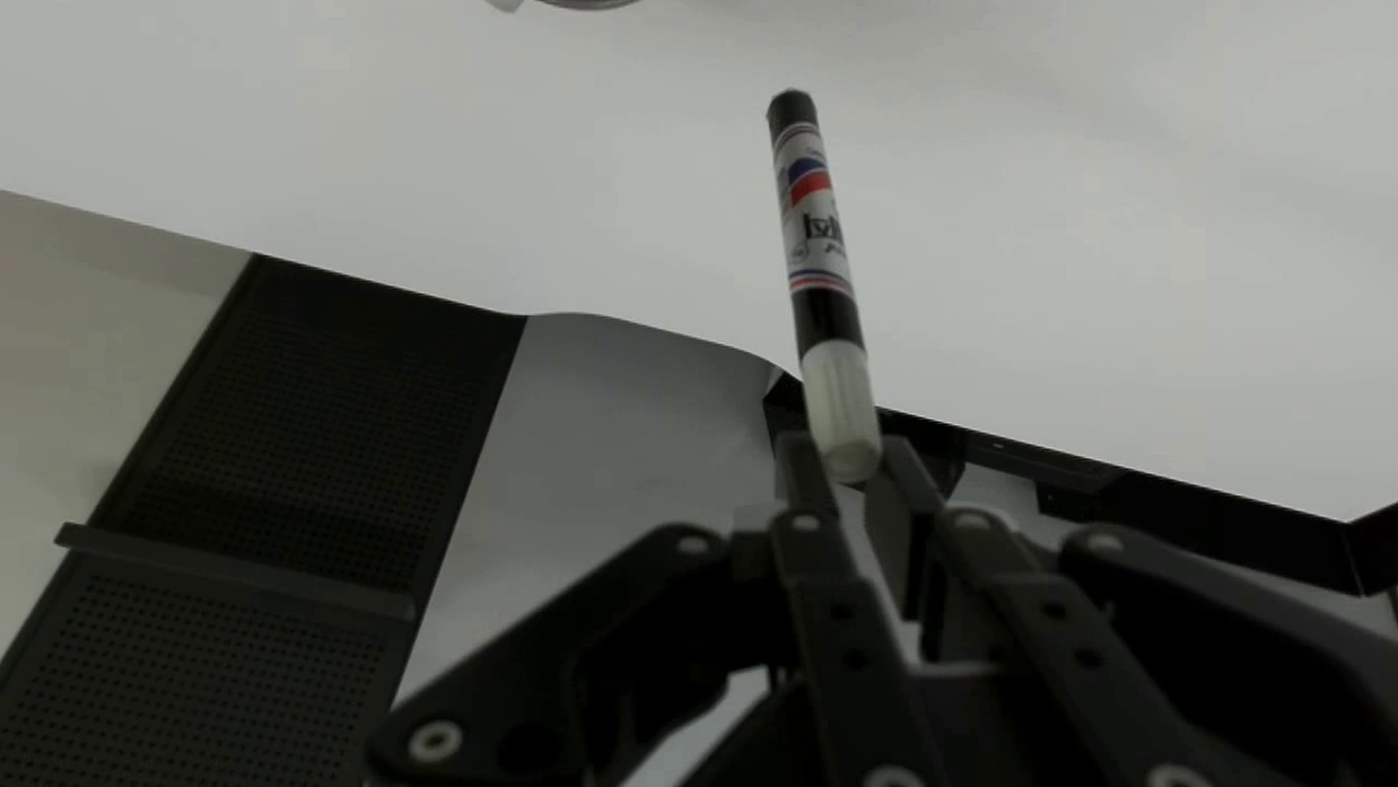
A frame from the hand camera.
Input: Please report the distance between the lens and the marker.
Output: 19.5 centimetres
Input: How broad is the marker?
Output: 1.4 centimetres
